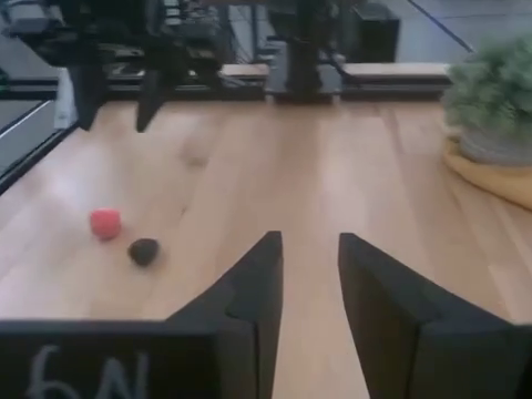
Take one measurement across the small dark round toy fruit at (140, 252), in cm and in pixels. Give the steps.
True span ≈ 2.6 cm
Opposite edges: (133, 261), (154, 239)
Span in pixels = sqrt((154 - 133)^2 + (261 - 239)^2) = 30 px
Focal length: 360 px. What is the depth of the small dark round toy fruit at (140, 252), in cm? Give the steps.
Distance from the camera = focal length * true span / span in pixels = 360 * 2.6 / 30 = 31.2 cm
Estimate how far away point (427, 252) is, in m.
0.325
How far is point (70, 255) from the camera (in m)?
0.339
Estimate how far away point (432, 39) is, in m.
3.680
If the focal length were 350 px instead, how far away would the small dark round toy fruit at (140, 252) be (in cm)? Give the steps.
Distance from the camera = focal length * true span / span in pixels = 350 * 2.6 / 30 = 30.3 cm
